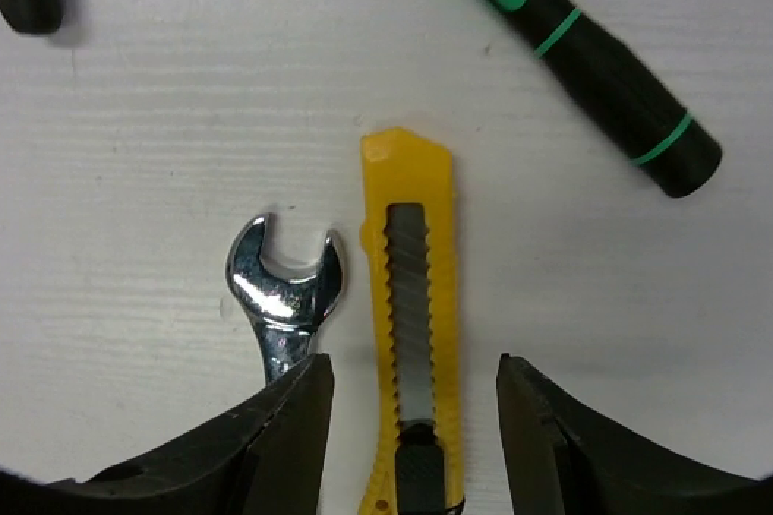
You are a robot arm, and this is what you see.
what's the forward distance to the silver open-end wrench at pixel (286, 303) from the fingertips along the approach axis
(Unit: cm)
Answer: About 1.8 centimetres along the axis.
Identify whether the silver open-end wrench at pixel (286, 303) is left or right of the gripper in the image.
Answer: Left, I think.
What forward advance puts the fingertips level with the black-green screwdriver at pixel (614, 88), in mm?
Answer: Around 36 millimetres forward.
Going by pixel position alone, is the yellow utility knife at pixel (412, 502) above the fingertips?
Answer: No.
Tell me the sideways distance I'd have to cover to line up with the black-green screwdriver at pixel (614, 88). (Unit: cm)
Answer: I'd say 4.5 centimetres to the right.
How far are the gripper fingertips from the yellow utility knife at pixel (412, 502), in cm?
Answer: Roughly 4.6 centimetres.
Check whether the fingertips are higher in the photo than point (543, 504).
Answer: Yes.
